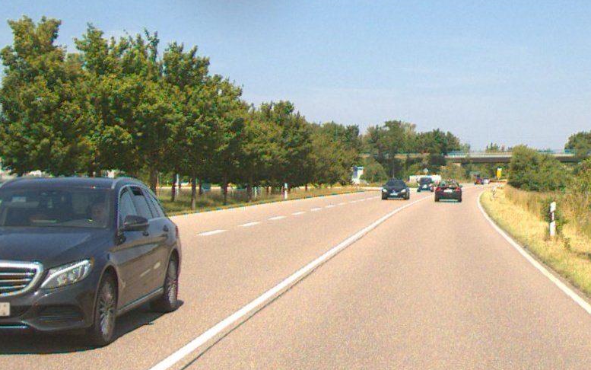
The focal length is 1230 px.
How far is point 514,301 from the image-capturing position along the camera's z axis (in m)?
15.1

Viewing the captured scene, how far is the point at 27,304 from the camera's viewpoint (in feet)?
39.9

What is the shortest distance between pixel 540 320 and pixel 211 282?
6263 millimetres

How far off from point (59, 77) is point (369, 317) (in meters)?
33.8

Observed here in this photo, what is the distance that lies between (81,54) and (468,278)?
128 ft

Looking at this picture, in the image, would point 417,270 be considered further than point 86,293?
Yes

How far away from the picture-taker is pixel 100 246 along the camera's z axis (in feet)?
40.0

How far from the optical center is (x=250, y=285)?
1719cm

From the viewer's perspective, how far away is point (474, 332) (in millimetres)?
12175

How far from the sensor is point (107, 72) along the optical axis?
56.0m

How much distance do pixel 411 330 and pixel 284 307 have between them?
7.67ft

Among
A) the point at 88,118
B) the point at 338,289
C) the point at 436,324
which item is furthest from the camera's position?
the point at 88,118

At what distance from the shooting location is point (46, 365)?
1024cm

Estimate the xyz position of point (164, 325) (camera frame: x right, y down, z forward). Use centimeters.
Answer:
(-132, 136, 1277)

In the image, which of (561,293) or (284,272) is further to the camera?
(284,272)

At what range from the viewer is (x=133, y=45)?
6614 centimetres

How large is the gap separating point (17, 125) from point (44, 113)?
100cm

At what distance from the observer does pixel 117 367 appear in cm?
995

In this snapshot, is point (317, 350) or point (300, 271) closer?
point (317, 350)

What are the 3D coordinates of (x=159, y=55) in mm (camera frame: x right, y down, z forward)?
(-7157, -6585, 66607)

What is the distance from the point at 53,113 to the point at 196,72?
18.6 metres

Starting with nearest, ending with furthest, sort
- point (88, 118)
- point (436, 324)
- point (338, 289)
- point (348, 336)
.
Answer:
point (348, 336) → point (436, 324) → point (338, 289) → point (88, 118)

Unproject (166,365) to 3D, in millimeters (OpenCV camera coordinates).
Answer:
(-1015, 1377, 10046)
